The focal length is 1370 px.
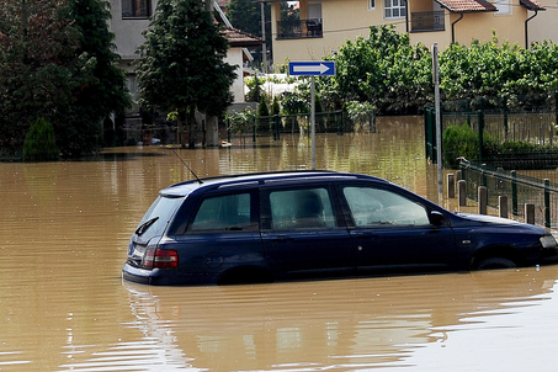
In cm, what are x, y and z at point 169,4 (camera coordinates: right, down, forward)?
(-408, -678, 5090)

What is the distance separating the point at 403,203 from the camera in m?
15.8

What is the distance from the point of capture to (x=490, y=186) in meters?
25.9

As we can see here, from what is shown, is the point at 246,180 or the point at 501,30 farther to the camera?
the point at 501,30

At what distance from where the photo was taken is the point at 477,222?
52.7ft

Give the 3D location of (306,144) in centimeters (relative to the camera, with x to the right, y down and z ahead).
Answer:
(98, -150, 5007)

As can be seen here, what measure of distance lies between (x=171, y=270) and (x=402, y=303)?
2535mm

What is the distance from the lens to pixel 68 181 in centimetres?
3523

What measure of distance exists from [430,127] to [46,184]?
1057cm

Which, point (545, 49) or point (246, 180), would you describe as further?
point (545, 49)

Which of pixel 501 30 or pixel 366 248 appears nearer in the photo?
pixel 366 248

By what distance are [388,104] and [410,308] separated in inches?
1835

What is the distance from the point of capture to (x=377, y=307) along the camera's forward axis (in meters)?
13.9

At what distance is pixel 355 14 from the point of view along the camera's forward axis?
73.2 m

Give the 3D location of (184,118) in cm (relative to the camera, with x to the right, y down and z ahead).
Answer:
(-366, -260, 5276)

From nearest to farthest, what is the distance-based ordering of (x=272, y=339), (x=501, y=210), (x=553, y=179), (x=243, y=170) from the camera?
1. (x=272, y=339)
2. (x=501, y=210)
3. (x=553, y=179)
4. (x=243, y=170)

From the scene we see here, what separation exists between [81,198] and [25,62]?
1698 cm

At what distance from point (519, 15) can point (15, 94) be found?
3503 centimetres

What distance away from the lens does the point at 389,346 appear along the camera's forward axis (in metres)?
11.8

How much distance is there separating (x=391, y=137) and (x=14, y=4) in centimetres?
1462

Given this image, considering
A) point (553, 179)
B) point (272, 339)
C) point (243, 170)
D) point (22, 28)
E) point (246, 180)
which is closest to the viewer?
point (272, 339)

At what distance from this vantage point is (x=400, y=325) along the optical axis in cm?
1288

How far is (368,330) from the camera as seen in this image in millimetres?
12640
